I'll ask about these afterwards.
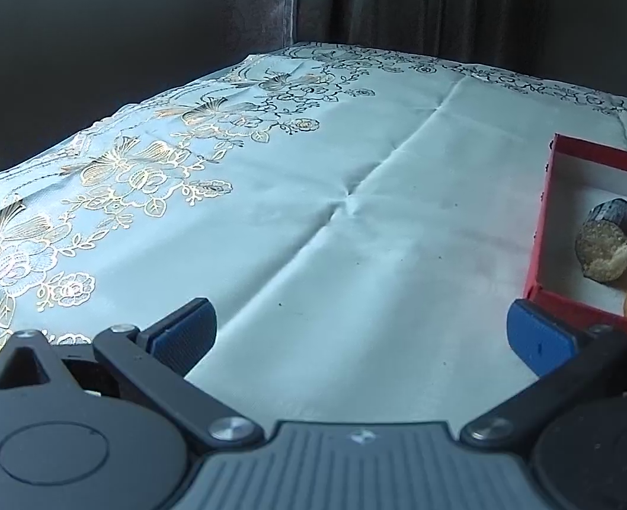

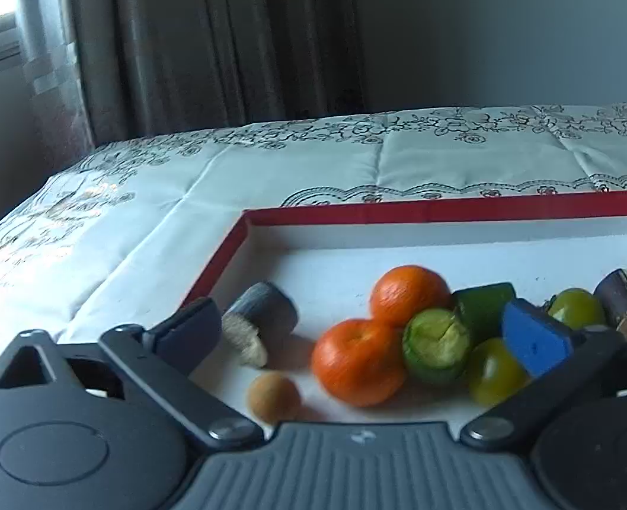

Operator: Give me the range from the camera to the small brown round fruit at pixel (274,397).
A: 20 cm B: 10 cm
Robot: A: 20 cm
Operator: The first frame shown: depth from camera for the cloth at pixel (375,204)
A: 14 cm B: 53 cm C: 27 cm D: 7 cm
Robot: C: 27 cm
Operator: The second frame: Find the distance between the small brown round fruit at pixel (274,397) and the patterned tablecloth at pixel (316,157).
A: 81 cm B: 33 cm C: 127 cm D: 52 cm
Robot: B: 33 cm
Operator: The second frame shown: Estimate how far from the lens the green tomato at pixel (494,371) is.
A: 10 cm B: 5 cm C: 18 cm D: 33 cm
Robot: C: 18 cm
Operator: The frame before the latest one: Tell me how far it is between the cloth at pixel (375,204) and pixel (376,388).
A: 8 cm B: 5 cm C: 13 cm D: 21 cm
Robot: C: 13 cm
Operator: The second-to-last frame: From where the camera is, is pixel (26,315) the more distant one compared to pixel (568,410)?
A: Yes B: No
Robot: A: Yes
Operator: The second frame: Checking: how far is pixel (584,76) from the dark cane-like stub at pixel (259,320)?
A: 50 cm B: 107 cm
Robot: B: 107 cm
